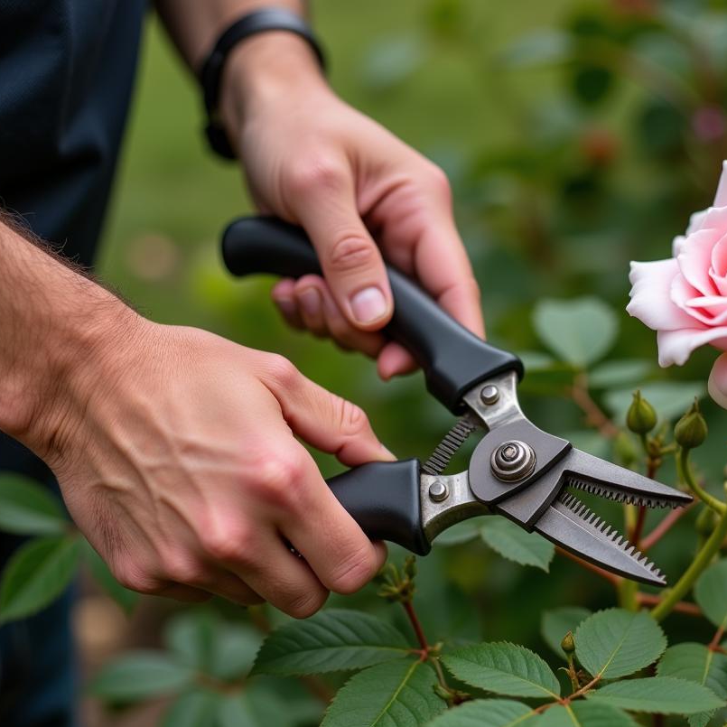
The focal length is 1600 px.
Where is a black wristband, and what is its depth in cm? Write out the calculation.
Pixel: (226, 47)
Opposite edges: (208, 140), (282, 8)
Size in the image = sqrt((282 - 208)^2 + (140 - 8)^2) = 151 px
True size: about 6.5 cm
Depth = focal length * true size / size in the image = 1600 * 6.5 / 151 = 68.9 cm
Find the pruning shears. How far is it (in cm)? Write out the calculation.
Pixel: (481, 402)
Opposite edges: (229, 228), (662, 583)
Size in the image = sqrt((662 - 229)^2 + (583 - 228)^2) = 560 px
True size: about 18.4 cm
Depth = focal length * true size / size in the image = 1600 * 18.4 / 560 = 52.6 cm
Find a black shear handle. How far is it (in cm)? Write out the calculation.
Pixel: (405, 325)
Opposite edges: (230, 226), (519, 373)
Size in the image = sqrt((519 - 230)^2 + (373 - 226)^2) = 324 px
True size: about 11.8 cm
Depth = focal length * true size / size in the image = 1600 * 11.8 / 324 = 58.3 cm
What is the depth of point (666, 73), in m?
0.908
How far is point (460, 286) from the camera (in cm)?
59.7
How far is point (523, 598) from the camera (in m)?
0.715
